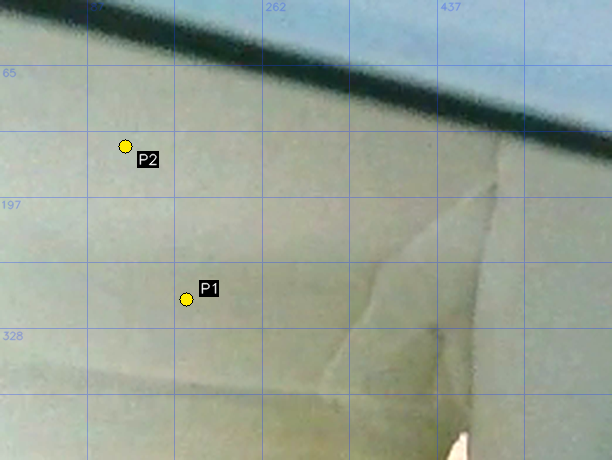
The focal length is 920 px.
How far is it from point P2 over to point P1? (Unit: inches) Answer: 0.8in
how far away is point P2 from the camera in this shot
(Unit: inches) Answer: 4.5in
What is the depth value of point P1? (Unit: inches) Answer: 4.7in
